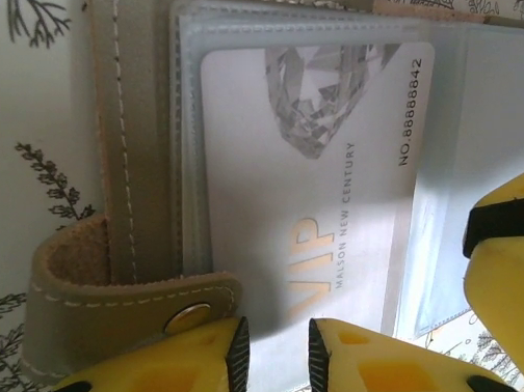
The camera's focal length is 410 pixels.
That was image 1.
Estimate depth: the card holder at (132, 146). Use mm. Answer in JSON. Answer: {"result_mm": 69}
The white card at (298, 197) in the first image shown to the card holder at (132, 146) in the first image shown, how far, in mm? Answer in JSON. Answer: {"result_mm": 35}
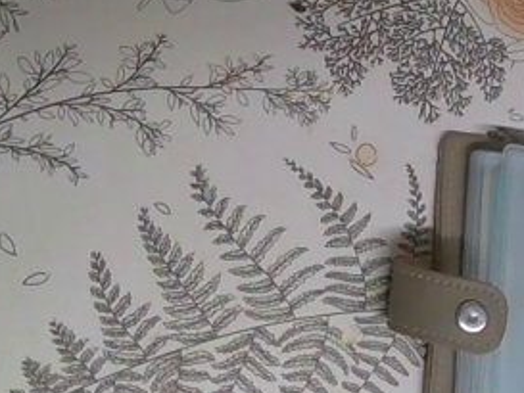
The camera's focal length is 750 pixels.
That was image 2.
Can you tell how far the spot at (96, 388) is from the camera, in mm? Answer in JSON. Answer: {"result_mm": 221}
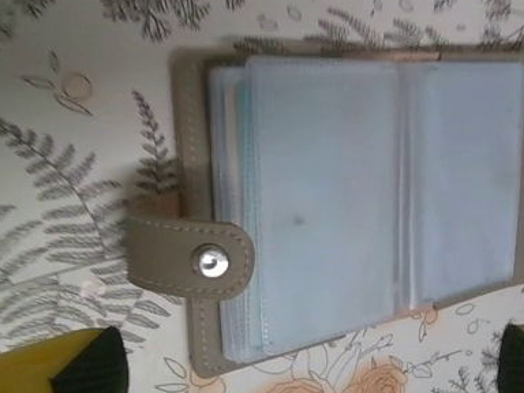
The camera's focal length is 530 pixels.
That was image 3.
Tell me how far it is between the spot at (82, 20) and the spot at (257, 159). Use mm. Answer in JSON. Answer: {"result_mm": 63}
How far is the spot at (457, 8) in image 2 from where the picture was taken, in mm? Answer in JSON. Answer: {"result_mm": 251}
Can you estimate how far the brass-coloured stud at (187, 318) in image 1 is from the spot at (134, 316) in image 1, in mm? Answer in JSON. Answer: {"result_mm": 11}
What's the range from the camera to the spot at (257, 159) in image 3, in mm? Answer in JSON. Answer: {"result_mm": 164}
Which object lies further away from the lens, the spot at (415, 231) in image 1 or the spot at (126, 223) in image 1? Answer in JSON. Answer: {"result": "spot at (415, 231) in image 1"}
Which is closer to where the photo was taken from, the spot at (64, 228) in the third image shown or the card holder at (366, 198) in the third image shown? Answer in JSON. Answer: {"result": "spot at (64, 228) in the third image shown"}
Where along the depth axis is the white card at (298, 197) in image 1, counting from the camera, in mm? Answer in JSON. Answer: {"result_mm": 86}
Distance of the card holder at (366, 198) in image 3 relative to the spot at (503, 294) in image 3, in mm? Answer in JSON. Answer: {"result_mm": 104}
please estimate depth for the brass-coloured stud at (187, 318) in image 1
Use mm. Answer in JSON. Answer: {"result_mm": 78}
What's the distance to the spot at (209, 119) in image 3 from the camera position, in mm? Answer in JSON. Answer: {"result_mm": 162}
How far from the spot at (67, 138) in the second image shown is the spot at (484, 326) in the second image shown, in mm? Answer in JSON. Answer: {"result_mm": 136}
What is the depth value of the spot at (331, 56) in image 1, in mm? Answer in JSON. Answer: {"result_mm": 78}
